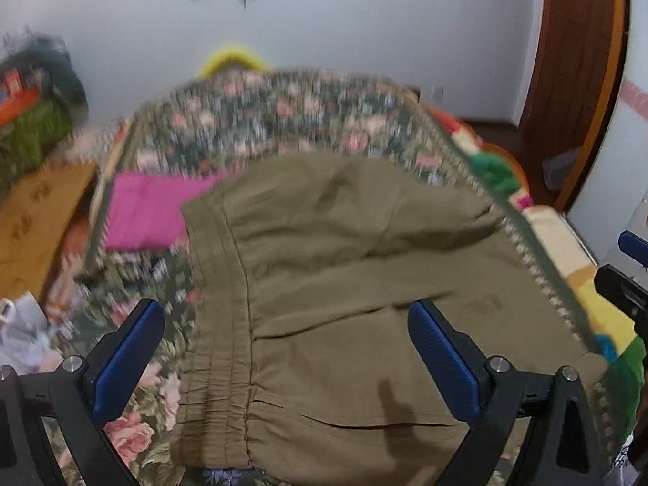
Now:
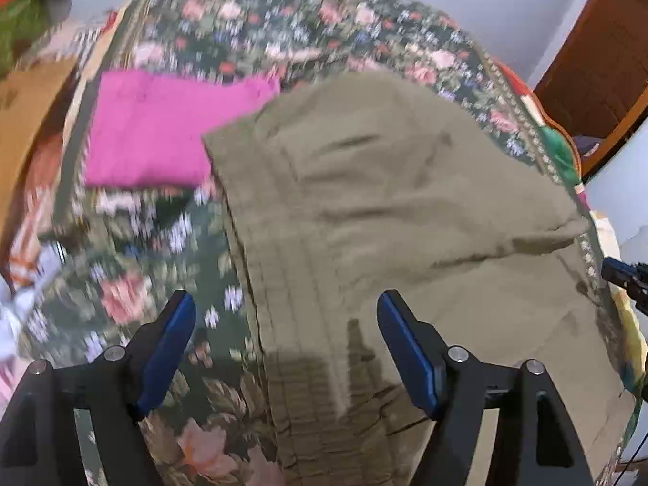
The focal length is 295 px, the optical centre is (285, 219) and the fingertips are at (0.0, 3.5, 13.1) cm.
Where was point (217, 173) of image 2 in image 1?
[188, 228]
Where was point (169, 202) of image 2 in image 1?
[160, 258]
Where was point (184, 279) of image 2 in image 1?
[163, 297]
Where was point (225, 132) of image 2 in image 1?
[192, 201]
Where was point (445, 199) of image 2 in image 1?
[331, 220]
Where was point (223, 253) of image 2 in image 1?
[186, 277]
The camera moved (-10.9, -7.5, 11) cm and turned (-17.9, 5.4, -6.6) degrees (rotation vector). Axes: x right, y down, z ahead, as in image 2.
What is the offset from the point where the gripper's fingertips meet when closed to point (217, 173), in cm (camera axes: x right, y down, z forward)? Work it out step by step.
Match in image 1: (188, 228)
Lens distortion: too large to triangulate
Depth by eye ≈ 21.9 cm
Right of the camera ≈ -5.2 cm
Down from the camera ≈ -3.5 cm
Offset = (right, down, depth) - fingertips = (-5.2, -3.5, 21.9) - (0.0, 3.5, 13.1) = (-5.2, -7.0, 8.8) cm
Between the fingers? no
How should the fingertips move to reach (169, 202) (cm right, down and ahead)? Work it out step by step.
Match in image 1: (160, 258)
Lens distortion: too large to triangulate
Depth by eye ≈ 28.4 cm
Right of the camera ≈ -11.9 cm
Down from the camera ≈ -1.7 cm
Offset = (right, down, depth) - fingertips = (-11.9, -1.7, 28.4) - (0.0, 3.5, 13.1) = (-11.9, -5.2, 15.3) cm
Between the fingers? no
